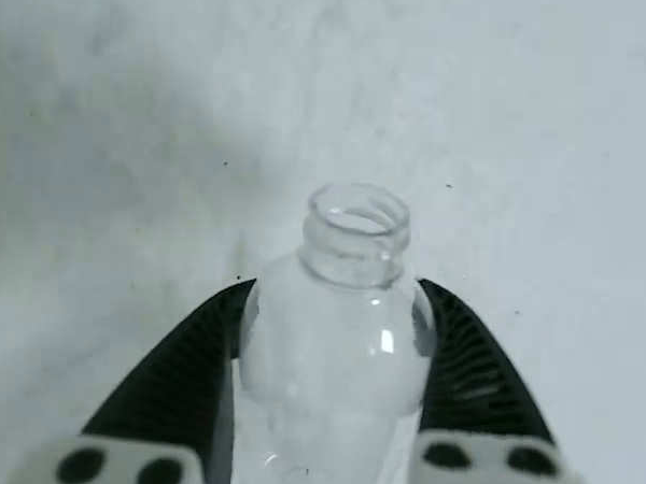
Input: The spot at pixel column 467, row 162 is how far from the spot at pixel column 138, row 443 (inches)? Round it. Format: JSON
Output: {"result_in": 6}
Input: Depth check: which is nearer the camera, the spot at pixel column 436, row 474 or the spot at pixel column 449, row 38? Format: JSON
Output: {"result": "spot at pixel column 436, row 474"}
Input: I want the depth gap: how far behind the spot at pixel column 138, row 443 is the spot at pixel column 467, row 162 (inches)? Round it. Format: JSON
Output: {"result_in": 4}
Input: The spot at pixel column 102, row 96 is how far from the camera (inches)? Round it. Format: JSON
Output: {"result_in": 6}
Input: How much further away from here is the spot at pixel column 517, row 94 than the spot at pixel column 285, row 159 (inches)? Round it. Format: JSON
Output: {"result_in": 1}
